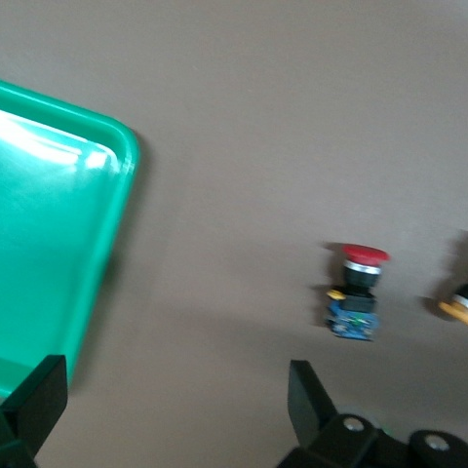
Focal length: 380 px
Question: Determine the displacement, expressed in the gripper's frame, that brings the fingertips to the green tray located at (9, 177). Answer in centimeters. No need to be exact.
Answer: 16 centimeters left / 10 centimeters up / 17 centimeters forward

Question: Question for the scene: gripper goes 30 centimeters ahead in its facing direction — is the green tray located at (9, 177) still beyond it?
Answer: nope

